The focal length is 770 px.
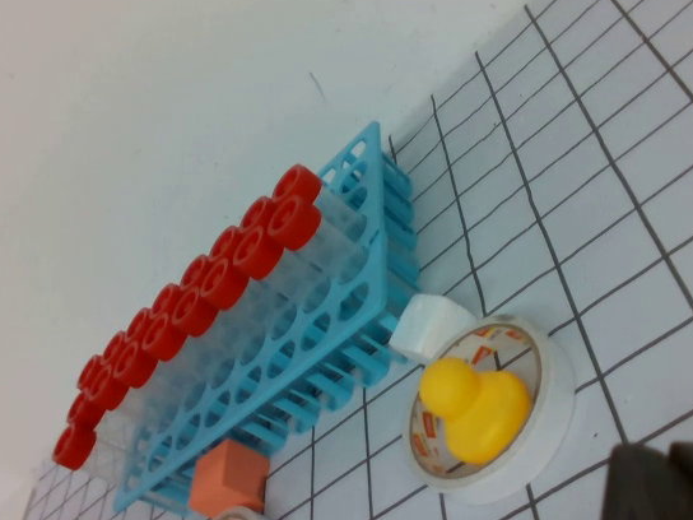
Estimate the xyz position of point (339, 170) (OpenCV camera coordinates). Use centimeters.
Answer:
(-0.5, -6.0, 51.8)

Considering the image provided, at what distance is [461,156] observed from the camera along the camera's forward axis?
1.619ft

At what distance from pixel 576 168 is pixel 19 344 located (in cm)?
52.8

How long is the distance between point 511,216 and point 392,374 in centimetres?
10.8

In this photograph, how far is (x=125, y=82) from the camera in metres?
0.555

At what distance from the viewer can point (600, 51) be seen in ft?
1.459

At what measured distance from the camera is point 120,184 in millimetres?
606

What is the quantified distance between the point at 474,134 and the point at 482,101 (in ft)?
0.097

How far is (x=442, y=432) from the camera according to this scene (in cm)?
36.1

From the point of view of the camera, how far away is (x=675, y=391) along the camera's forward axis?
287 mm

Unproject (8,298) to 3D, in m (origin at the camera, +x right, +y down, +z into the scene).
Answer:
(-0.293, 0.034, 0.670)

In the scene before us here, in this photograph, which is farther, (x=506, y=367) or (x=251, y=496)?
(x=251, y=496)

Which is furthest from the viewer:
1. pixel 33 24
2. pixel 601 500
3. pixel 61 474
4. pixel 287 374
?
pixel 61 474

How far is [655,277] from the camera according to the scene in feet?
1.062

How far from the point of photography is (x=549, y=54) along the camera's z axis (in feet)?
1.584

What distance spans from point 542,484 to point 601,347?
63mm

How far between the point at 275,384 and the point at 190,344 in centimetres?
6.3

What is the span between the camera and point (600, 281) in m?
0.345

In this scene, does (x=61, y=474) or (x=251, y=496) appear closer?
(x=251, y=496)

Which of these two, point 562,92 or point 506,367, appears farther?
point 562,92

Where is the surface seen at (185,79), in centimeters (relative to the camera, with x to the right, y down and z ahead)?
(-11.5, -12.9, 55.7)

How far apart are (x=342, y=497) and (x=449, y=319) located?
10.8 cm

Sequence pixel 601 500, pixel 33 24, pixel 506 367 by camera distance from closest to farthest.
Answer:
pixel 601 500 < pixel 506 367 < pixel 33 24
